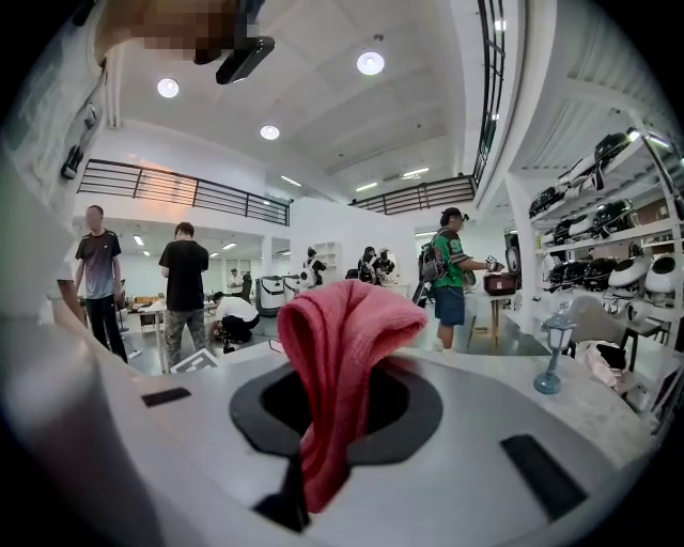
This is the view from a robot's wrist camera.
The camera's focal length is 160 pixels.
The z-distance from the camera to the point at (332, 213) is 4.0 m.
From the viewpoint of this photo, the point at (410, 145) is 4.4 m away.
Looking through the camera, the point at (487, 275) is about 1.3 m away.
A string stretched from the point at (332, 213) to the point at (403, 334) would measure 4.2 m.
Going straight from the point at (487, 275) to the point at (320, 173) covers 6.4 m.
A string stretched from the point at (313, 383) to the point at (410, 145) would measure 6.5 m.
